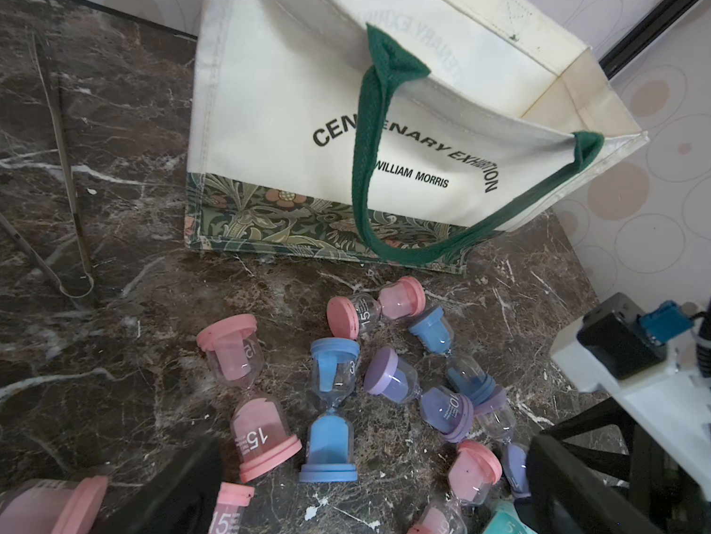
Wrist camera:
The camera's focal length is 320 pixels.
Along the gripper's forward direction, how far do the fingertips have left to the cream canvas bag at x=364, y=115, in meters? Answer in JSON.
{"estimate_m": 0.118}
